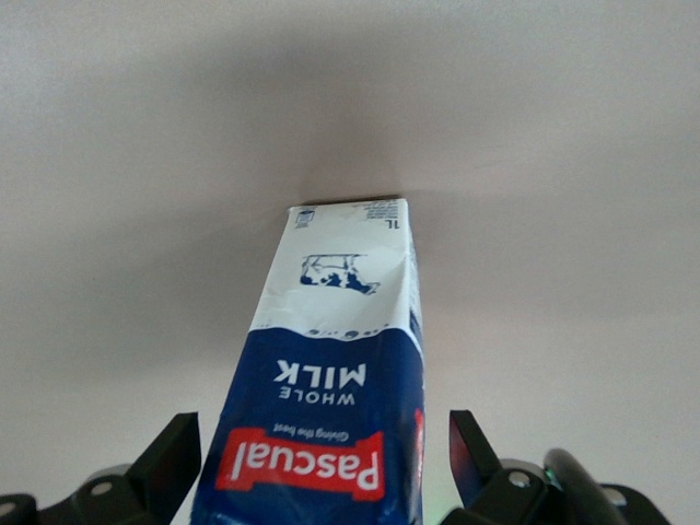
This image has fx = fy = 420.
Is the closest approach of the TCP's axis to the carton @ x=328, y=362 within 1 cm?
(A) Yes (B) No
(B)

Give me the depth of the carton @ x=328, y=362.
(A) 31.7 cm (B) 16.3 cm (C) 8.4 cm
(B)

